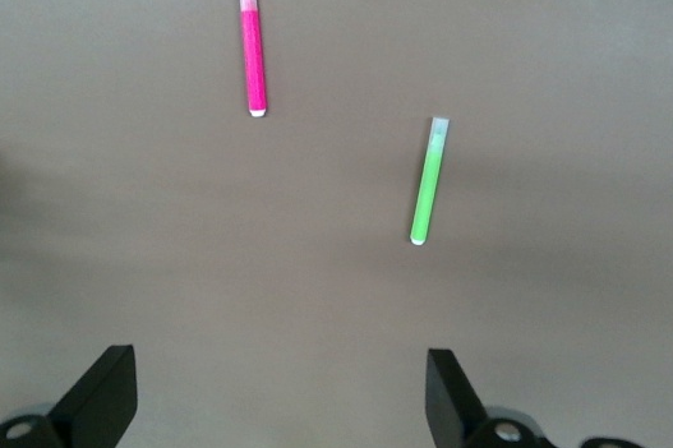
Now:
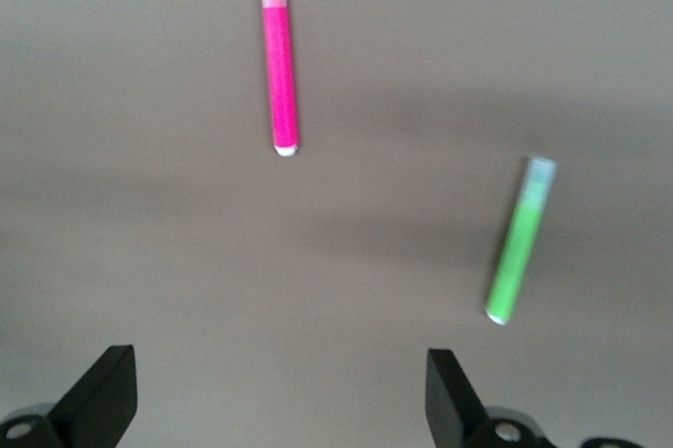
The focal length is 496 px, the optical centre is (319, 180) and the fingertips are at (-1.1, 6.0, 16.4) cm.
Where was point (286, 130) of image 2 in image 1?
[257, 98]
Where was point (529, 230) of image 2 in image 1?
[435, 169]
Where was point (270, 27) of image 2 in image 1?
[246, 26]
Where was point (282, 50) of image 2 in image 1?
[255, 41]
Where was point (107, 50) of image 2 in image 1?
[129, 43]
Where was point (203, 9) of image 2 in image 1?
[199, 13]
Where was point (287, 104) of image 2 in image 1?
[258, 79]
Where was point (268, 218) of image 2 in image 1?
[245, 166]
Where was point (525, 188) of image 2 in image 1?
[431, 139]
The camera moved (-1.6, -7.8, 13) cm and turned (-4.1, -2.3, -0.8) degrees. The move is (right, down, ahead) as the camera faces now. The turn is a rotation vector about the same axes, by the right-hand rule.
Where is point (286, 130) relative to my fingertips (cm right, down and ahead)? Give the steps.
In image 1: (257, 98)
Lens distortion: small
With the camera's turn undone = (257, 98) rotated by (4.1, 2.3, 0.8) degrees = (278, 61)
Disparity in y = 61 - 130 = -69 px
Pixels from centre = 61 - 180 = -119 px
Depth = (focal length * move down - pixels from centre * move ahead) / disparity = (496 * (-7.8) - (-119) * 13) / (-69) = (-3868.8 - (-1547)) / (-69) = -2321.8 / (-69) = 33.6 cm
Right of the camera = (x - centre x) * depth / focal length = (286 - 319) * 33.6 / 496 = -2.2 cm
Down from the camera = (y - centre y) * depth / focal length = (130 - 180) * 33.6 / 496 = -3.4 cm
Offset = (right, down, depth) - fingertips = (-2.2, -3.4, 33.6) - (-1.1, 6.0, 16.4) = (-1.1, -9.4, 17.2) cm
Between the fingers? no
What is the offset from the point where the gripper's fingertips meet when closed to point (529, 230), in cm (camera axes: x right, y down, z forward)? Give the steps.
In image 1: (435, 169)
Lens distortion: small
With the camera's turn undone = (435, 169) rotated by (4.1, 2.3, 0.8) degrees = (457, 135)
Disparity in y = 135 - 230 = -95 px
Pixels from centre = 135 - 180 = -45 px
Depth = (focal length * move down - pixels from centre * move ahead) / disparity = (496 * (-7.8) - (-45) * 13) / (-95) = (-3868.8 - (-585)) / (-95) = -3283.8 / (-95) = 34.6 cm
Right of the camera = (x - centre x) * depth / focal length = (529 - 319) * 34.6 / 496 = 14.6 cm
Down from the camera = (y - centre y) * depth / focal length = (230 - 180) * 34.6 / 496 = 3.5 cm
Offset = (right, down, depth) - fingertips = (14.6, 3.5, 34.6) - (-1.1, 6.0, 16.4) = (15.7, -2.5, 18.2) cm
Between the fingers? no
